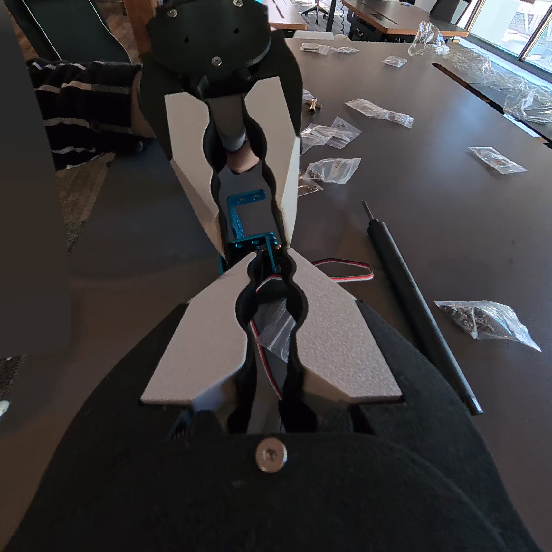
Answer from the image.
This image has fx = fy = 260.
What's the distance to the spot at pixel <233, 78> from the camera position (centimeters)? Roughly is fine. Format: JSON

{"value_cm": 16}

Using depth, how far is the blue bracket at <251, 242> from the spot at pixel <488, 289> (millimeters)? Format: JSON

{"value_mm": 201}

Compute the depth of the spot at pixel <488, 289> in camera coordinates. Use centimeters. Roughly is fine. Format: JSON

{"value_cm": 21}

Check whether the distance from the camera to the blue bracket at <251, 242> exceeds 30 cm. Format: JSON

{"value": false}

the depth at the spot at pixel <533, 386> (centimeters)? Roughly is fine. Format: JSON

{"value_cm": 17}

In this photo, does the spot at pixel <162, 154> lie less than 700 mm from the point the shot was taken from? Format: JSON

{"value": true}

